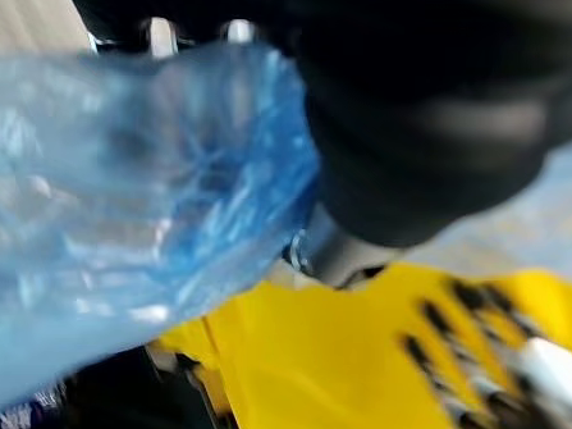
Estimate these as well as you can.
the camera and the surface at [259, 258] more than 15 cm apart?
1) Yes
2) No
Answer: 2)
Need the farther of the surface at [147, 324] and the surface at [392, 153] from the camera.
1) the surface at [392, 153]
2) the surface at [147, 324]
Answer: 2)
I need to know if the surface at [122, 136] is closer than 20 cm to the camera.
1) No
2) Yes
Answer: 2)
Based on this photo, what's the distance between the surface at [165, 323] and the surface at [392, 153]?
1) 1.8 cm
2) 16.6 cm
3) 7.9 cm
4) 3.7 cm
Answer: 3)
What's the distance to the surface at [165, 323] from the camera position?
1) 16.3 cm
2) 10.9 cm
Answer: 2)
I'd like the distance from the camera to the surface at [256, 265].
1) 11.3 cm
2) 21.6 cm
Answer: 1)
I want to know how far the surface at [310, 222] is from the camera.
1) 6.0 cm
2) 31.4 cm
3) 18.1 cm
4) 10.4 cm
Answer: 4)
